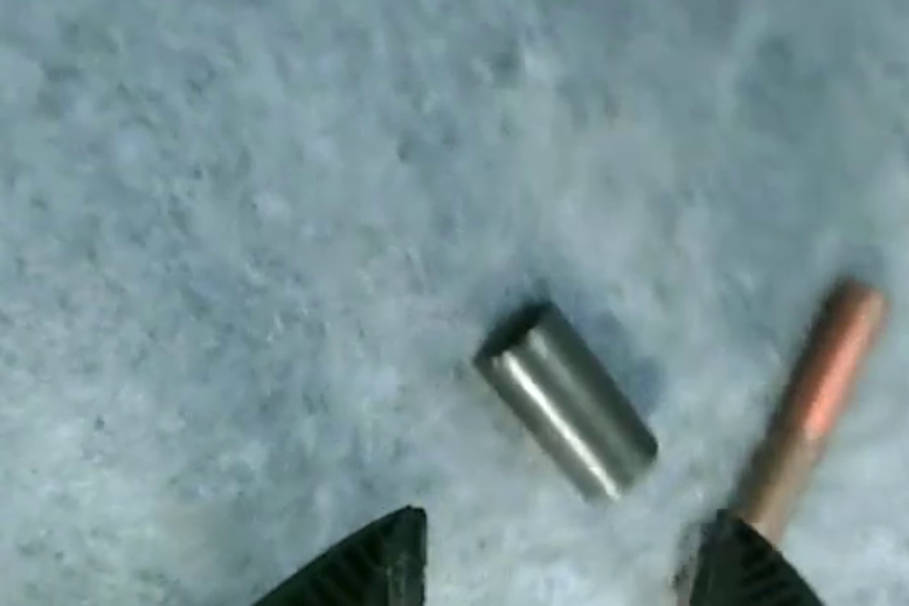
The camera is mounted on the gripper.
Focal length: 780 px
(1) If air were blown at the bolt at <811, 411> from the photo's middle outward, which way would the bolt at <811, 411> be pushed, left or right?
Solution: right
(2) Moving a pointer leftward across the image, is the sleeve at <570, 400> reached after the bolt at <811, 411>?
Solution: yes
